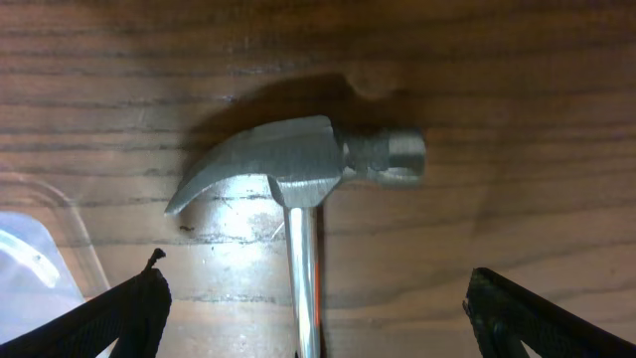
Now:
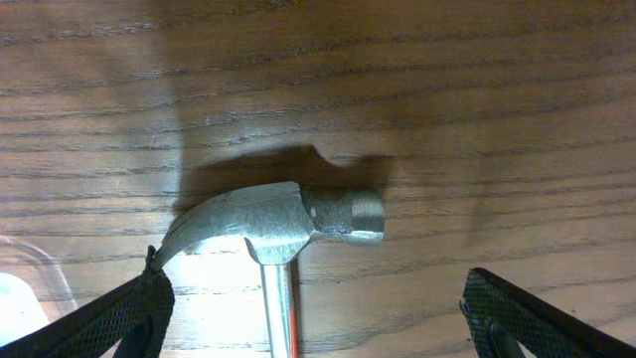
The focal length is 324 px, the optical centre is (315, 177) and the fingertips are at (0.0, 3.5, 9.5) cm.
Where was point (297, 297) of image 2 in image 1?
[322, 248]
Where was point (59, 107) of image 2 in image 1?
[76, 21]
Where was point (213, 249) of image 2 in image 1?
[234, 188]
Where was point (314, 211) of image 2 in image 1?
[347, 147]
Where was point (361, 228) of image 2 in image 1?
[398, 165]
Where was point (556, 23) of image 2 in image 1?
out of view
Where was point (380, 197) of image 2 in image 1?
[420, 132]
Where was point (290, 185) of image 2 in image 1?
[320, 119]
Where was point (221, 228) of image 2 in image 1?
[244, 166]
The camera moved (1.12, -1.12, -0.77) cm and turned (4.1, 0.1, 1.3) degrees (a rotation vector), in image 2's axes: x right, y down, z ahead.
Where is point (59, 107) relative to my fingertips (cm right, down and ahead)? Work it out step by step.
In image 1: (76, 21)
Lens distortion: small
Without the rotation = (76, 21) rotated by (-4.1, -0.1, -1.3) degrees = (79, 54)
Parallax in y = 54 - 107 = -53 px
Pixels from centre = 54 - 177 = -123 px
Depth = (focal length * move down - pixels from centre * move ahead) / parallax = (324 * (-1.12) - (-123) * (-0.77)) / (-53) = (-362.88 - 94.71) / (-53) = -457.59 / (-53) = 8.6 cm
Right of the camera = (x - centre x) * depth / focal length = (59 - 315) * 8.6 / 324 = -6.8 cm
Down from the camera = (y - centre y) * depth / focal length = (107 - 177) * 8.6 / 324 = -1.9 cm
From the fingertips = (right, down, depth) - fingertips = (-6.8, -1.9, 8.6) - (0.0, 3.5, 9.5) = (-6.8, -5.4, -0.9) cm
Would closing now pinch that exact spot? no
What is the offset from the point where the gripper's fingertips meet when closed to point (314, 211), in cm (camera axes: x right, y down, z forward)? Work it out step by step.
In image 1: (347, 147)
Lens distortion: small
Without the rotation = (347, 147) rotated by (-4.1, -0.1, -1.3) degrees = (346, 170)
Parallax in y = 170 - 211 = -41 px
Pixels from centre = 170 - 177 = -7 px
Depth = (focal length * move down - pixels from centre * move ahead) / parallax = (324 * (-1.12) - (-7) * (-0.77)) / (-41) = (-362.88 - 5.39) / (-41) = -368.27 / (-41) = 9.0 cm
Right of the camera = (x - centre x) * depth / focal length = (314 - 315) * 9.0 / 324 = 0.0 cm
Down from the camera = (y - centre y) * depth / focal length = (211 - 177) * 9.0 / 324 = 0.9 cm
From the fingertips = (right, down, depth) - fingertips = (0.0, 0.9, 9.0) - (0.0, 3.5, 9.5) = (0.0, -2.6, -0.5) cm
Would closing now pinch that exact spot? no
